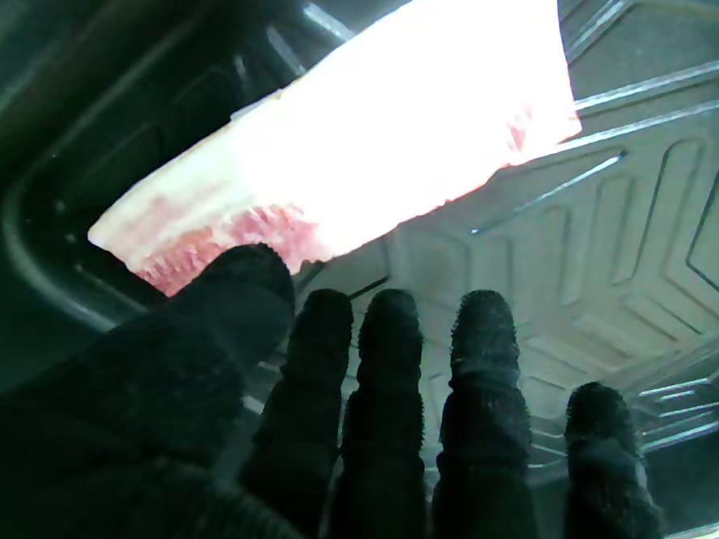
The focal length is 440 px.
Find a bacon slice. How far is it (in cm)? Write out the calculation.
Pixel: (434, 103)
Endpoints: (116, 256), (560, 37)
Size in pixels = √((560 - 116)² + (256 - 37)²) = 495 px
Physical size ≈ 14.9 cm
Distance from the camera = focal length · physical size / size in pixels = 440 · 14.9 / 495 = 13.2 cm
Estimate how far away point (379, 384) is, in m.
0.119
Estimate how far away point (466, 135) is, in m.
0.131
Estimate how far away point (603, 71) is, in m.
0.126
